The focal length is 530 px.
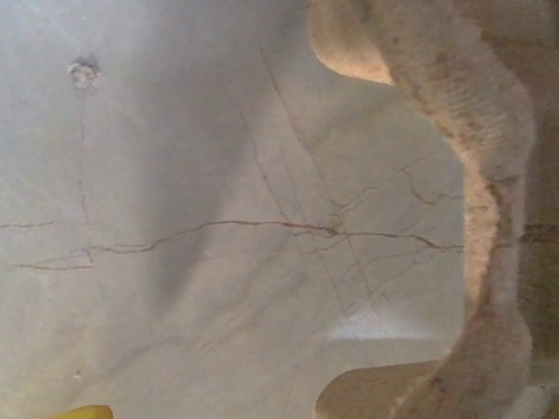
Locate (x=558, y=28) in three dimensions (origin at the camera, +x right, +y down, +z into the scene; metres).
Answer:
(0.055, -0.036, 0.111)

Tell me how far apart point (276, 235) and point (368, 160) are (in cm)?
2.4

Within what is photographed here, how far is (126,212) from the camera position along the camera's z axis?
0.303 ft

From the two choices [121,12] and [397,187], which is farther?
[397,187]

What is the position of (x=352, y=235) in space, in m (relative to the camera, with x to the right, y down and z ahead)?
(0.015, 0.005, 0.108)

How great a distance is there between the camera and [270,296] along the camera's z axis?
0.340 ft

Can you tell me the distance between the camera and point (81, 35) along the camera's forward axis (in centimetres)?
8.6

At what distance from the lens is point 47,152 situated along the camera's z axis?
0.087m

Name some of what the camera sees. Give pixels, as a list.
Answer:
- pulp carrier [442,112]

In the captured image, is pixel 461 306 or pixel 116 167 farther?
pixel 461 306

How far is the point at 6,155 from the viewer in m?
0.084

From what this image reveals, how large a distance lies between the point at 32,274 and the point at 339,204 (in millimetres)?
59

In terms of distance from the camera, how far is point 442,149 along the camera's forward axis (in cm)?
11.2

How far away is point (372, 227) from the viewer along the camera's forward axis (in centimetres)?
10.9

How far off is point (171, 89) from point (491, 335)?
0.064m

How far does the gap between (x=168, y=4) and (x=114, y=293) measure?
52 mm

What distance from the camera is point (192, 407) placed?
101 mm

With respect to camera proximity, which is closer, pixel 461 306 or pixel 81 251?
pixel 81 251
